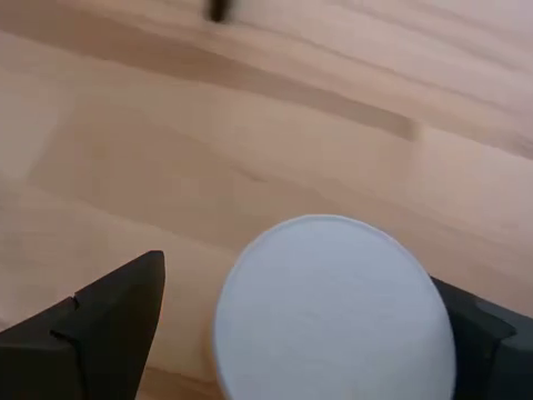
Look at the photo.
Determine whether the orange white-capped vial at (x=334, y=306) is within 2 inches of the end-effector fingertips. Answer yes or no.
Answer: Yes.
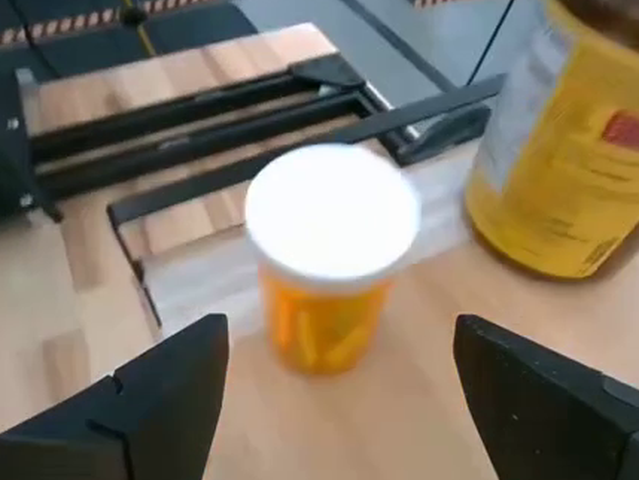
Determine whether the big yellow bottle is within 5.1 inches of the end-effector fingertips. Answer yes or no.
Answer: Yes.
